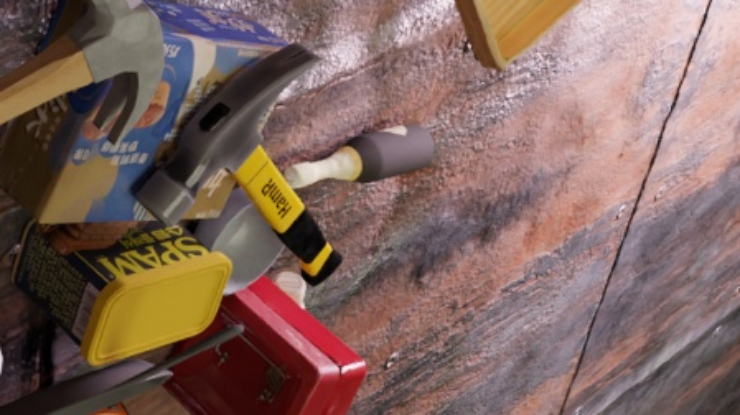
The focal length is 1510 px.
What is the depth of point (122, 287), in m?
1.132
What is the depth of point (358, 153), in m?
1.369
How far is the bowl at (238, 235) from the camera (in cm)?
132.0
